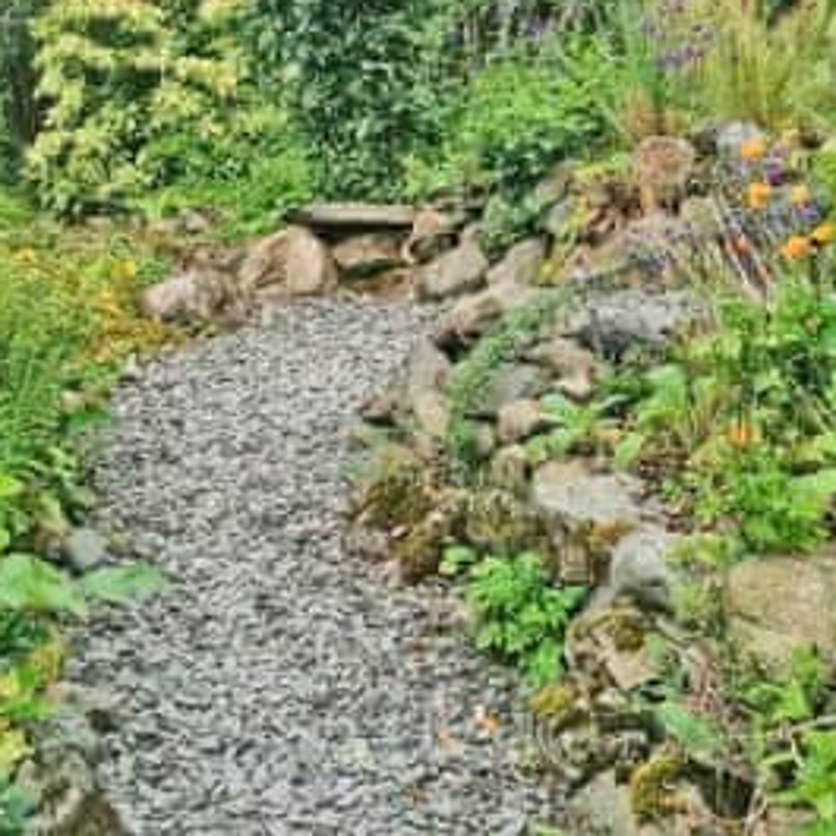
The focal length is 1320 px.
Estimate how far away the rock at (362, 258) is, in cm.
525.0
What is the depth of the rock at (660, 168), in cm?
367.0
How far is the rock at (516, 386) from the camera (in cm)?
304.3
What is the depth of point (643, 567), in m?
2.289
